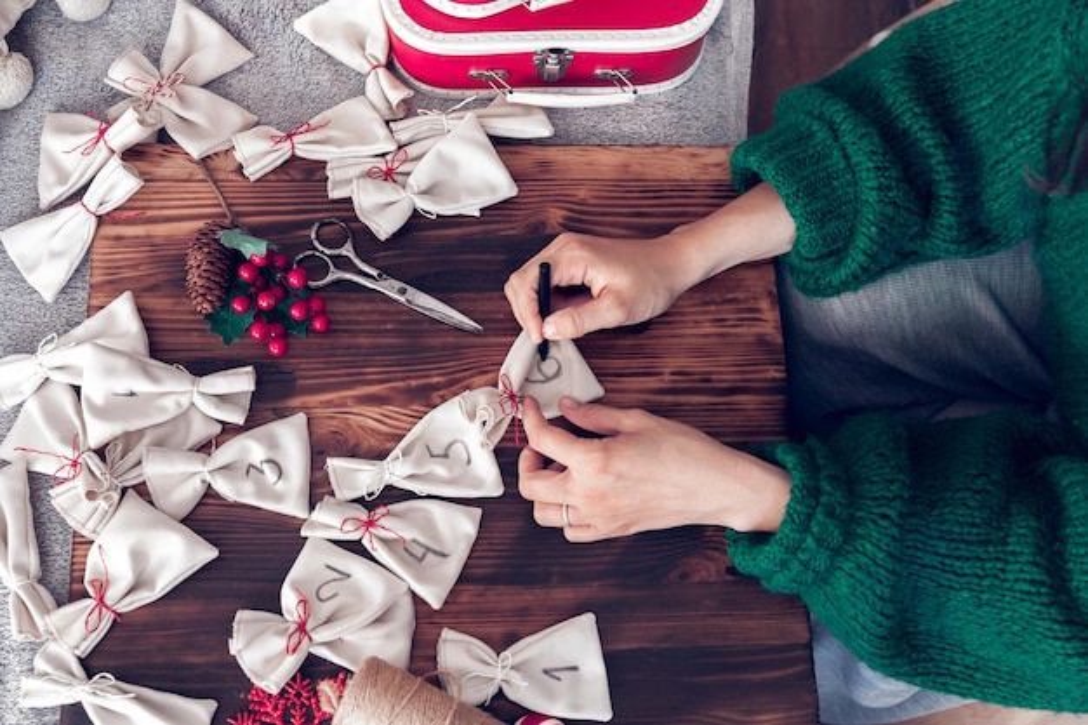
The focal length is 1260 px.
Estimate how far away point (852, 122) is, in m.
0.845
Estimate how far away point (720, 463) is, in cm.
84.1
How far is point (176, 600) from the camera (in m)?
0.847
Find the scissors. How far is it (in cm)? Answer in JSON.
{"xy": [376, 279], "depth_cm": 89.8}
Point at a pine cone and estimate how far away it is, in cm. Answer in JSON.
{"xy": [209, 268], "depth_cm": 87.8}
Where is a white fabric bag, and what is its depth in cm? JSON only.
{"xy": [325, 618], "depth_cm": 84.5}
